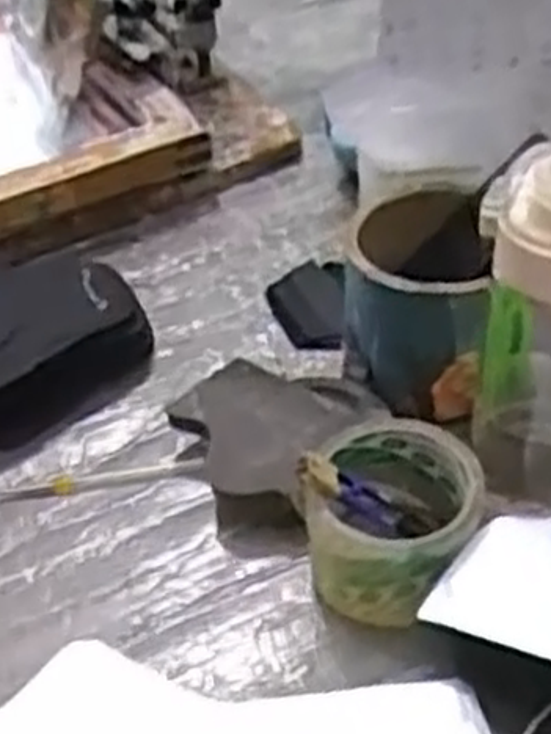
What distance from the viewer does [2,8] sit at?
1.033 meters

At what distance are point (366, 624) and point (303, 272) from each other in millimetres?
295

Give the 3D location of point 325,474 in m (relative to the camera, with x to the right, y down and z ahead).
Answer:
(0.026, 0.055, 0.600)

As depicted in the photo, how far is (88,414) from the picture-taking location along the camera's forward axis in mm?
730

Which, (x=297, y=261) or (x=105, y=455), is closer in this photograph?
(x=105, y=455)

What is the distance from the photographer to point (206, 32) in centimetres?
98.9

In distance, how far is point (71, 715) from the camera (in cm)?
56.3

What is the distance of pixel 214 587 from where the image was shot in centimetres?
63.8

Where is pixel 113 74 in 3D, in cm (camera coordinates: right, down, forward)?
(-12.5, -22.6, 91.7)

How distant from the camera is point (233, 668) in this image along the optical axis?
0.603m

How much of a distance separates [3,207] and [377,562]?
40.2cm

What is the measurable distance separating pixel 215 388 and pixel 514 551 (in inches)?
8.32

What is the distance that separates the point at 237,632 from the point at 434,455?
0.461 ft

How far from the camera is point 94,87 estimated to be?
915mm

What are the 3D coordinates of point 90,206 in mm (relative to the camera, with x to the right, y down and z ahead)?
(-135, -117, 862)

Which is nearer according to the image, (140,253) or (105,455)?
(105,455)

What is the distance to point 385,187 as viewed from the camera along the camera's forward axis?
2.398ft

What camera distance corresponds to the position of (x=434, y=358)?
2.225 feet

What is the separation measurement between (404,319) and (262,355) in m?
0.126

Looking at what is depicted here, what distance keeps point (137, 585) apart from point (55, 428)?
0.128m

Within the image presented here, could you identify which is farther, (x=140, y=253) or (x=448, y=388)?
(x=140, y=253)
